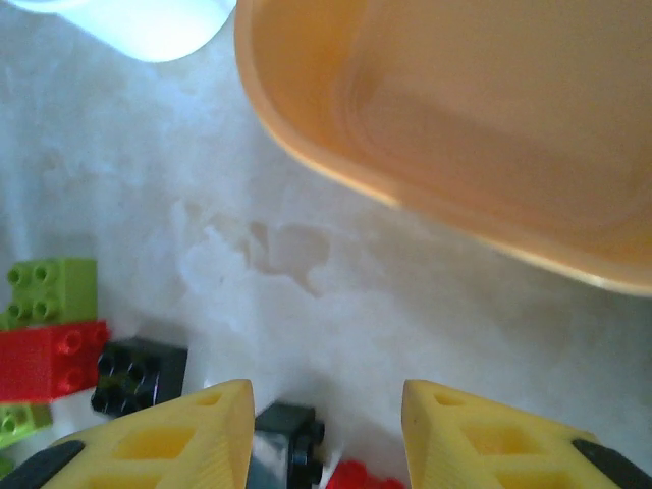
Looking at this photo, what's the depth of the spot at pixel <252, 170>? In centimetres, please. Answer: About 18.6 centimetres
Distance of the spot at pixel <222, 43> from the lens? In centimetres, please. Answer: About 19.5 centimetres
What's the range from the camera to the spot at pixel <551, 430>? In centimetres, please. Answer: About 6.6 centimetres
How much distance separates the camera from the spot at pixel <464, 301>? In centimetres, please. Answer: About 15.8 centimetres
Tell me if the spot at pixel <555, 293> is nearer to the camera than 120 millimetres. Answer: No
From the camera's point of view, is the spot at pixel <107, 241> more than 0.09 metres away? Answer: Yes
